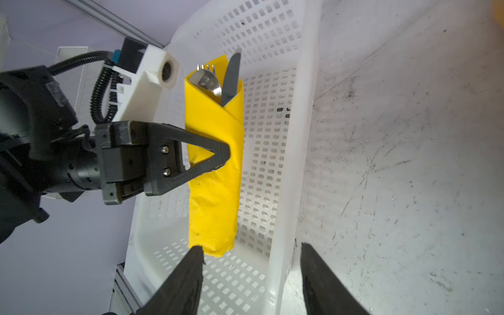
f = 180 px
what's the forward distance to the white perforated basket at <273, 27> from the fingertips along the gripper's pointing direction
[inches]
8.1
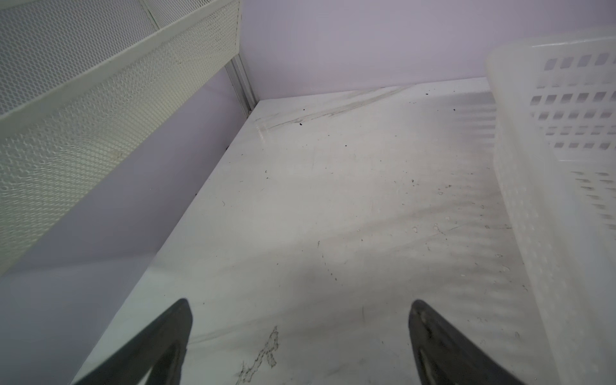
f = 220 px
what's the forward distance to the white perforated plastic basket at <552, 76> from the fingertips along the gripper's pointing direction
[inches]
5.7
